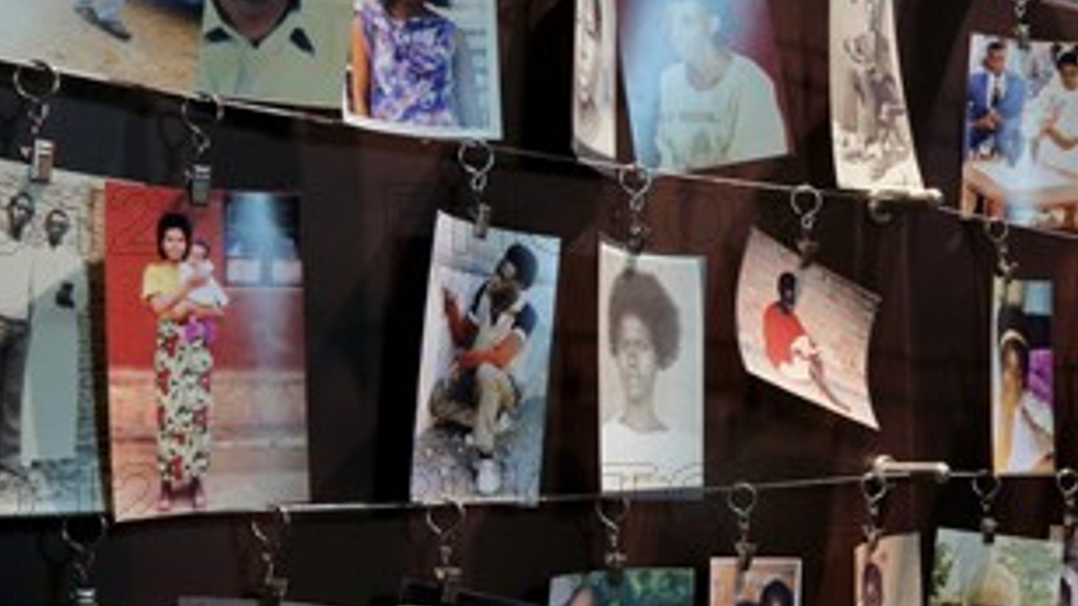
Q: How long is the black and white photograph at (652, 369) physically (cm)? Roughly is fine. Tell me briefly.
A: Around 13 cm, longest side.
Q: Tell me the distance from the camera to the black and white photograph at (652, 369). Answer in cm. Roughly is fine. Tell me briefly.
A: Estimated at 104 cm.
